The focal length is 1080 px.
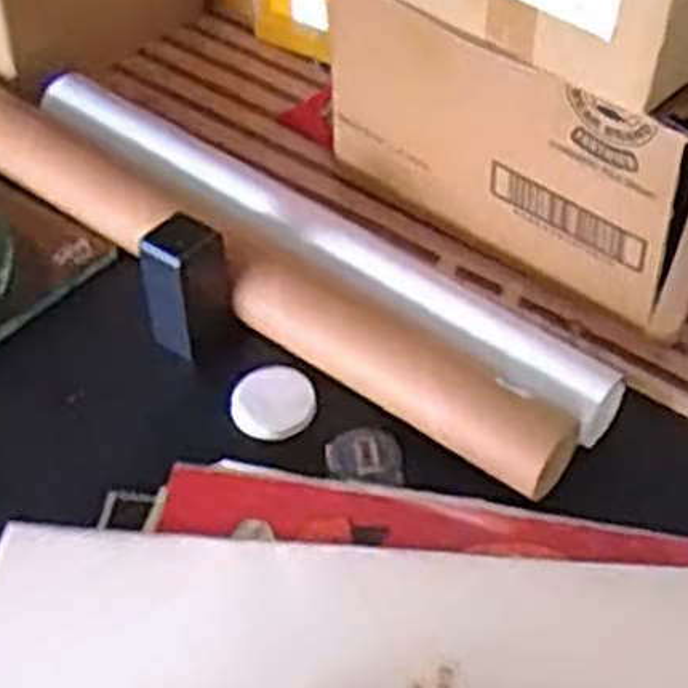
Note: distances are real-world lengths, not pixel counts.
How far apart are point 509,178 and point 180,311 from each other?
320mm

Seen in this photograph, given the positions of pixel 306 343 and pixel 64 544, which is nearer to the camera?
pixel 64 544

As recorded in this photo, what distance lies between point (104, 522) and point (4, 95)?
1.725 ft

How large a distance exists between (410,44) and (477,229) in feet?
0.630

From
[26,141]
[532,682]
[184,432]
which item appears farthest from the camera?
[26,141]

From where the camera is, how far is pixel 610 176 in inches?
33.63

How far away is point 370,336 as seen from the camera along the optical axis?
0.965 metres

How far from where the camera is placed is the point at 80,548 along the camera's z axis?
82.9 cm

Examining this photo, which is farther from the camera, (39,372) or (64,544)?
(39,372)

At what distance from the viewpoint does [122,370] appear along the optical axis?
0.981 metres

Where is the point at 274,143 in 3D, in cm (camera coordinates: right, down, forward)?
(-7.5, -22.1, 118.6)

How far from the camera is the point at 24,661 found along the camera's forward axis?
0.772 m

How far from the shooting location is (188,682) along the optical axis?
0.763m

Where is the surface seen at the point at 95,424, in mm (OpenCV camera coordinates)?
(-207, 66, 954)

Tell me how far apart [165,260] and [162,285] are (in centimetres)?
4.6

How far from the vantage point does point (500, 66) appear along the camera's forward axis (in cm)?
86.5

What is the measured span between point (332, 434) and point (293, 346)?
4.05 inches

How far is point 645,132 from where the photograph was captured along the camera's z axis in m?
0.798

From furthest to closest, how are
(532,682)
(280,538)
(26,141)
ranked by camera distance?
(26,141), (280,538), (532,682)

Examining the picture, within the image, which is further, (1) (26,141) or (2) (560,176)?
(1) (26,141)

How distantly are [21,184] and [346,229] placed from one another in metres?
0.351

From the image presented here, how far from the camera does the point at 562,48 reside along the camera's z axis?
0.807 metres

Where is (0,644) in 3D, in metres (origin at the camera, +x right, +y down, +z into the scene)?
(-0.227, 0.200, 0.777)
